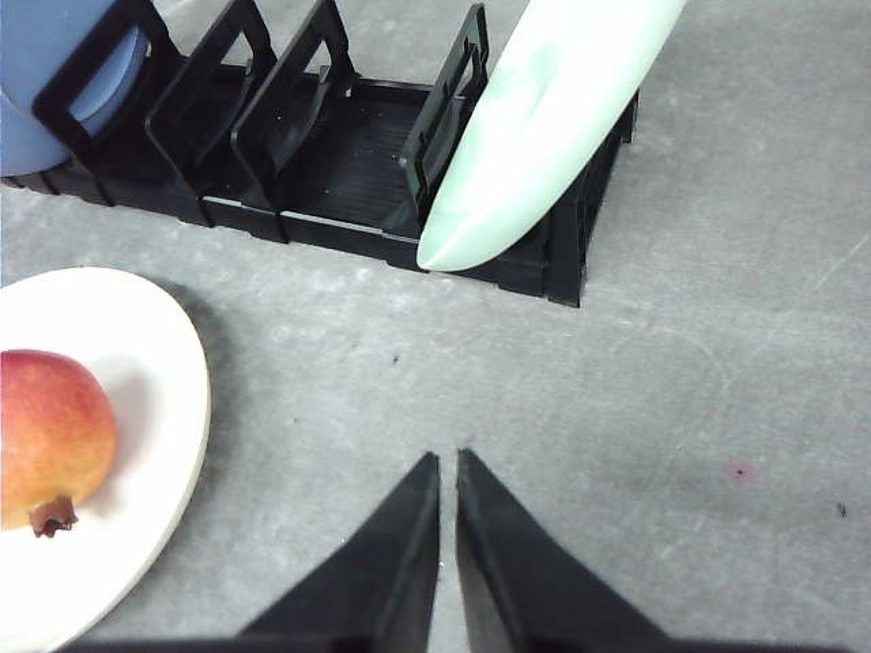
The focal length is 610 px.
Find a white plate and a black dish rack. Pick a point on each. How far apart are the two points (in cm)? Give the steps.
White plate: at (106, 319), depth ≈ 34.4 cm
Black dish rack: at (331, 157), depth ≈ 36.6 cm
Offset across the image ≈ 15.4 cm
Depth offset = 36.6 − 34.4 = 2.2 cm
Straight-line distance = √(offset across the image² + depth offset²) = √(15.4² + 2.2²) = 15.6 cm
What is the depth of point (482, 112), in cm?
32.3
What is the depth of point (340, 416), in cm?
29.2
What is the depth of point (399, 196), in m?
0.342
